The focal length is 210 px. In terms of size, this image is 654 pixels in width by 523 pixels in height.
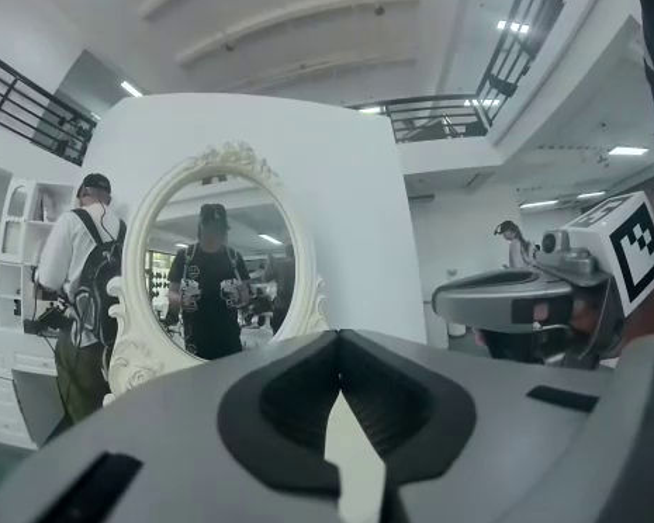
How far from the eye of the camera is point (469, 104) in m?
2.318

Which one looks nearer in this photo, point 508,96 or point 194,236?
point 194,236

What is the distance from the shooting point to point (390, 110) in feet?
8.464

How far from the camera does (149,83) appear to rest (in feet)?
7.523

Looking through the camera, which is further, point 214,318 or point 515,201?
point 515,201

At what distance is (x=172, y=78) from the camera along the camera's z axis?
2639 millimetres

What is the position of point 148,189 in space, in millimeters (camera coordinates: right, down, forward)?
(-498, -184, 463)

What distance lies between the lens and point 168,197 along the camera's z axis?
48.5 cm

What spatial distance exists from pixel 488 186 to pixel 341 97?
3.869 meters

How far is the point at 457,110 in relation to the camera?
2.387 metres

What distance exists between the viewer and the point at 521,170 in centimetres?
241.4

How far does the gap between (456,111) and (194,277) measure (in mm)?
3716

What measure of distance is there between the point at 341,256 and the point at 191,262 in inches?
24.18

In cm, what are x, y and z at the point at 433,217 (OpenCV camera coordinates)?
(184.4, -72.5, 336.9)

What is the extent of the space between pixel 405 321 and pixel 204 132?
5.429 ft

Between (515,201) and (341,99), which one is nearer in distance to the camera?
(515,201)

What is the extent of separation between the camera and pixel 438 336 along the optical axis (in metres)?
2.693
